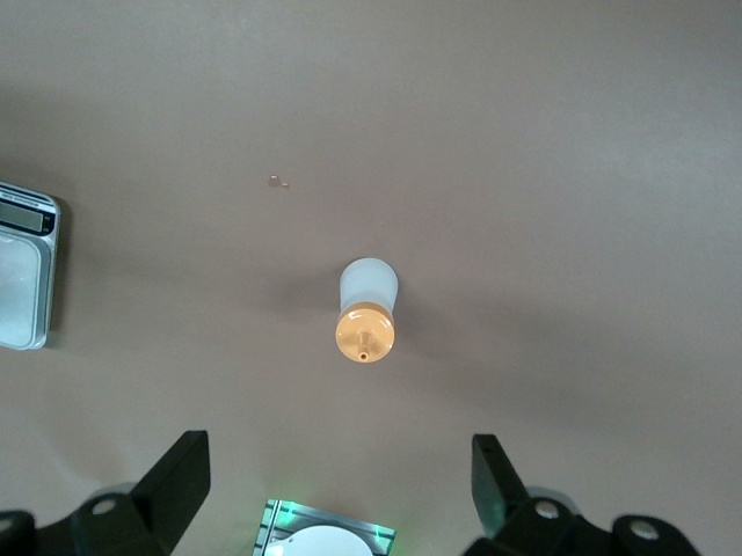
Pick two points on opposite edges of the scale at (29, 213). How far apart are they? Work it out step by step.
Actual size ~ 19.6 cm
Edge pixels: (30, 190), (30, 348)
Size in the image = 348 - 190 = 158 px
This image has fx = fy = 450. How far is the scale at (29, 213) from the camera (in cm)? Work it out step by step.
Distance from the camera = focal length * actual size / size in the image = 450 * 19.6 / 158 = 55.8 cm
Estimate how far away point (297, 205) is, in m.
0.53
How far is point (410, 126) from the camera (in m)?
0.50
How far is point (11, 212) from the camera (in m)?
0.52
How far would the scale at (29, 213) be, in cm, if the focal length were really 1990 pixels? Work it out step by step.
Distance from the camera = focal length * actual size / size in the image = 1990 * 19.6 / 158 = 246.9 cm
